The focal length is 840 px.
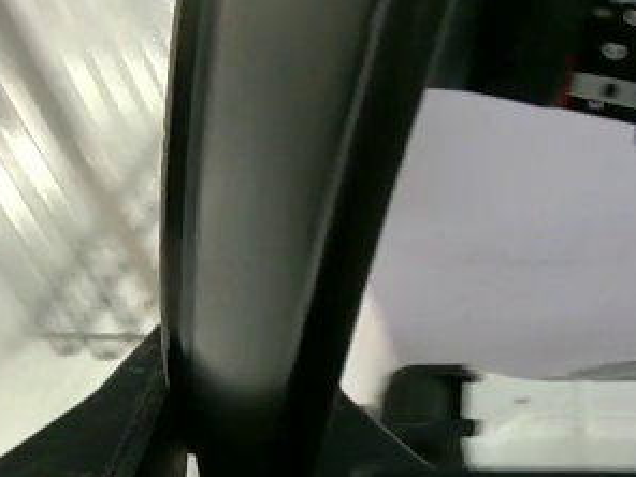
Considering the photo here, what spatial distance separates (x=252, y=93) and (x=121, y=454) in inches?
1.55

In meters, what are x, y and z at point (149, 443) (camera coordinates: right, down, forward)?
(-0.019, 0.022, 0.091)

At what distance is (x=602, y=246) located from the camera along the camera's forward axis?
0.86m

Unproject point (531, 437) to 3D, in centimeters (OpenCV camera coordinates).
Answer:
(14.3, 13.4, 57.4)

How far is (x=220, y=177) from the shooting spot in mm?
85

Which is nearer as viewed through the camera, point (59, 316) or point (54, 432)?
point (54, 432)

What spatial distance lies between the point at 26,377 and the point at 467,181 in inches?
20.55

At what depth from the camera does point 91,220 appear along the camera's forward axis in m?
0.51

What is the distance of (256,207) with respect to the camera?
0.08 metres

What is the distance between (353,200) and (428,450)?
0.53 m

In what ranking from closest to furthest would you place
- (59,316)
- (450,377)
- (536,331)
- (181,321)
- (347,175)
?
1. (347,175)
2. (181,321)
3. (59,316)
4. (450,377)
5. (536,331)

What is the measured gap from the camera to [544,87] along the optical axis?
12.95 inches

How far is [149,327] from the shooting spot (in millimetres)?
546

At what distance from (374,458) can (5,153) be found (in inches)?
15.76

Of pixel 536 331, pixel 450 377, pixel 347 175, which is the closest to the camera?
pixel 347 175

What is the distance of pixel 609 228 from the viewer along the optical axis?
33.44 inches

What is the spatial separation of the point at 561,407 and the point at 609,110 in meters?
0.31

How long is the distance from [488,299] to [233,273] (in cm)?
85.9

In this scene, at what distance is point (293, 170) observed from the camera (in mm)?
77

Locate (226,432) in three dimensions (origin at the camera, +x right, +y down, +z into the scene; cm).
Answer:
(-1.0, 2.2, 9.4)

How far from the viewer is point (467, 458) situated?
1.876 feet

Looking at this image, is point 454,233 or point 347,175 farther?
point 454,233

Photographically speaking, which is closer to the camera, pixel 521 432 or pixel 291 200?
pixel 291 200
